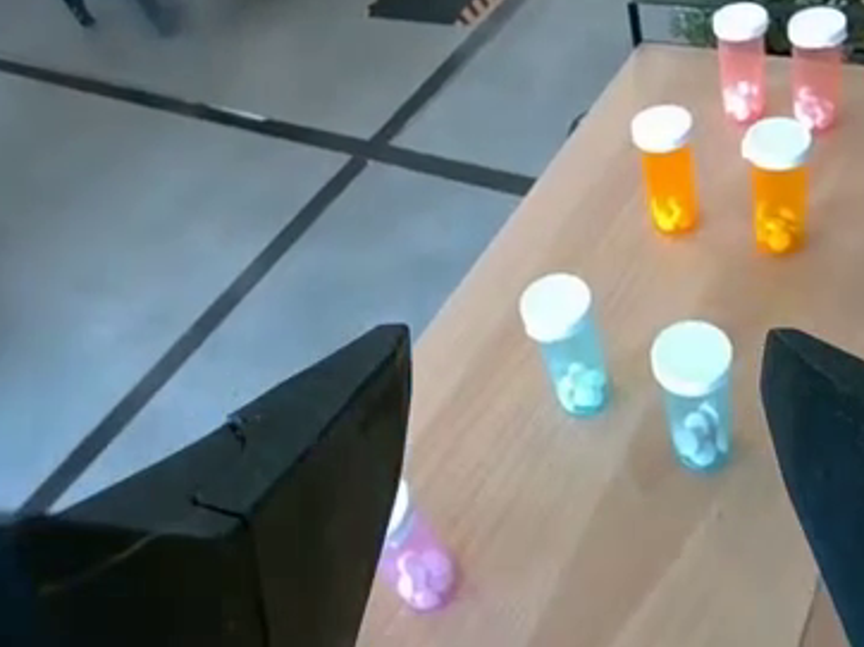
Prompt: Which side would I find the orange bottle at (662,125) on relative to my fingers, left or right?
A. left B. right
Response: B

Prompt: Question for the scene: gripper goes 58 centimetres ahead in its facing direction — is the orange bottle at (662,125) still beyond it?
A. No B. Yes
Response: A

